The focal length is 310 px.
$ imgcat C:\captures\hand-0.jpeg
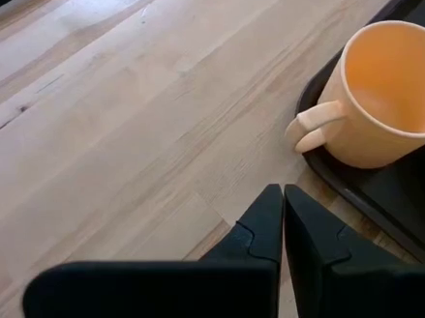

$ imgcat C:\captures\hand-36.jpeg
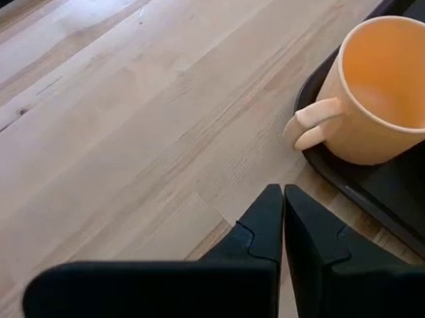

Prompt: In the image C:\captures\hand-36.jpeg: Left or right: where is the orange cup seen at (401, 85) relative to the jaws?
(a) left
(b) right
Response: (b) right

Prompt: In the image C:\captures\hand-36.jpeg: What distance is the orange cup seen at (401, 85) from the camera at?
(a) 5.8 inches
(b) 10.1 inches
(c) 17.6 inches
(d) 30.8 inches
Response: (b) 10.1 inches

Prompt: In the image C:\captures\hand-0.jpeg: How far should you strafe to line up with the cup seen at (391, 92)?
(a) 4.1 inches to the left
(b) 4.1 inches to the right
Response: (b) 4.1 inches to the right

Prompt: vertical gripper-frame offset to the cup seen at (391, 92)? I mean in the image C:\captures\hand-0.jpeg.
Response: 0.3 inches up

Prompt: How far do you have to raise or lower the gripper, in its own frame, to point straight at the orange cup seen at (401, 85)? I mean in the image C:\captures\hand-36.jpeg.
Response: 0.6 inches up

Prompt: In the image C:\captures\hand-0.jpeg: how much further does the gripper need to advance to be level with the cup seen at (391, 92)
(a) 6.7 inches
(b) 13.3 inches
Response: (a) 6.7 inches

